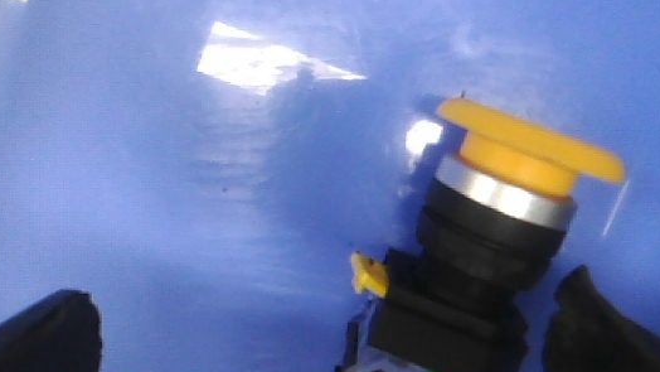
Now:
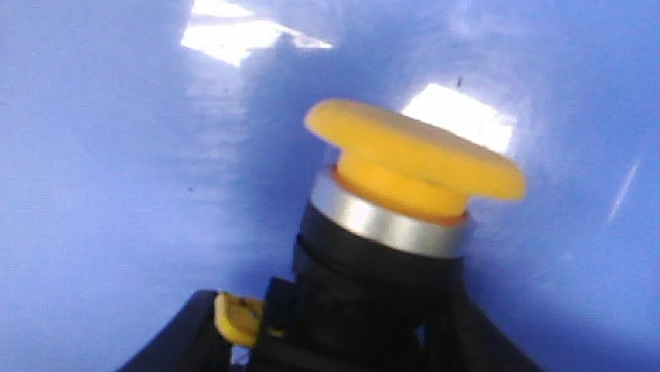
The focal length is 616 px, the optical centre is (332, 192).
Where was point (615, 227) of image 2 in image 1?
[605, 224]
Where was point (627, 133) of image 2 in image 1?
[614, 139]
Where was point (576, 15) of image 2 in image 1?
[566, 36]
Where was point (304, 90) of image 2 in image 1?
[325, 103]
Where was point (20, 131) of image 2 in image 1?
[80, 140]
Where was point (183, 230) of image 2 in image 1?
[219, 226]
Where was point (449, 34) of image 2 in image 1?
[453, 53]
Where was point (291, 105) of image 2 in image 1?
[314, 116]
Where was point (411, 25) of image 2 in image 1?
[419, 46]
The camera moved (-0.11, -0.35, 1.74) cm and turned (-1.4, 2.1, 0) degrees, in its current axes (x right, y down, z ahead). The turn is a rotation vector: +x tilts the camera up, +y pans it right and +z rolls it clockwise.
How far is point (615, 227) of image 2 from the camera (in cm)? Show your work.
Match in image 1: (605, 224)
Lens distortion: small
Corrected for the turn = (605, 224) rotated by (1.4, -2.1, 0) degrees = (578, 209)
Disparity in x = 578 − 615 = -37 px
Pixels from centre = 578 − 332 = 246 px
Depth = (focal length × move right − pixels from centre × move ahead) / disparity = (616 × (-0.11) − 246 × 1.74) / (-37) = (-67.76 − 428.04) / (-37) = -495.8 / (-37) = 13.4 cm
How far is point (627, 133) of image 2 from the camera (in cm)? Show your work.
Match in image 1: (614, 139)
Lens distortion: small
Corrected for the turn = (614, 139) rotated by (1.4, -2.1, 0) degrees = (588, 125)
Disparity in x = 588 − 627 = -39 px
Pixels from centre = 588 − 332 = 256 px
Depth = (focal length × move right − pixels from centre × move ahead) / disparity = (616 × (-0.11) − 256 × 1.74) / (-39) = (-67.76 − 445.44) / (-39) = -513.2 / (-39) = 13.2 cm
